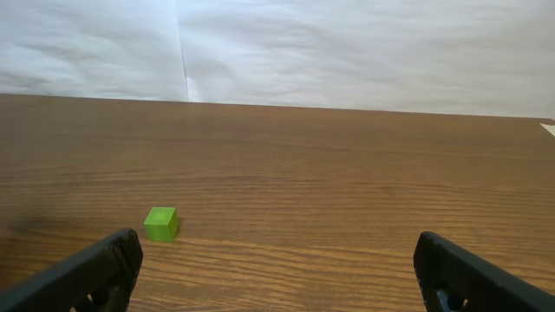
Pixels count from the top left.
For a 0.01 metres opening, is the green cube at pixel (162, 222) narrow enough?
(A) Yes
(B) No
B

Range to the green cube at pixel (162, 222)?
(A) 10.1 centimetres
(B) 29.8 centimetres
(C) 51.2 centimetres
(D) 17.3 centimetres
B

